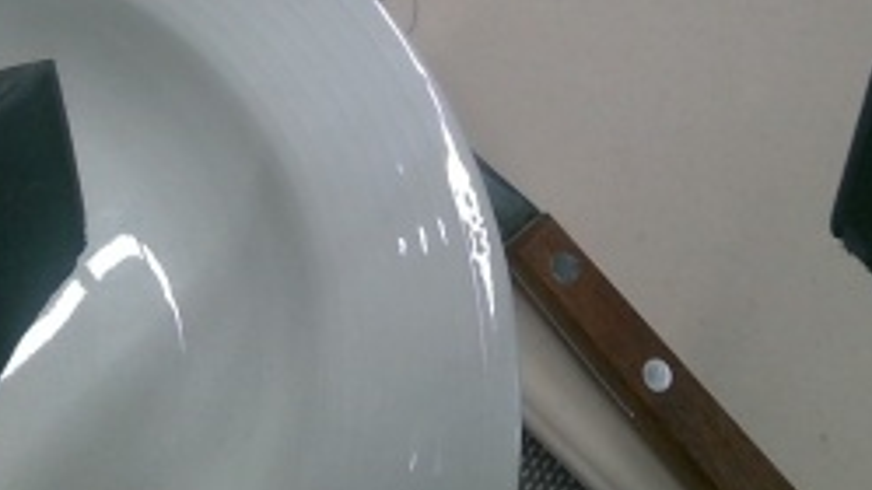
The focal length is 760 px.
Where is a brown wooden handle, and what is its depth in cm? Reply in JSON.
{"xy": [684, 428], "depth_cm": 14.5}
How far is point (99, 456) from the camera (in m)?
0.134
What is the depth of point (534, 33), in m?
0.184
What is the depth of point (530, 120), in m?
0.176
